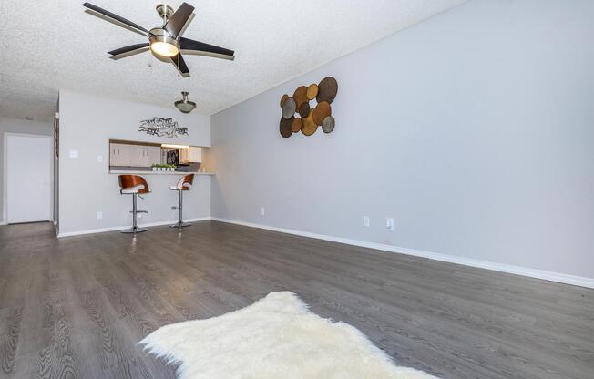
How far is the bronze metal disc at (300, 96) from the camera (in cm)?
423.0
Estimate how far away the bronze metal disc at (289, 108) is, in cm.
442.6
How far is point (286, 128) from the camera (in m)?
4.516
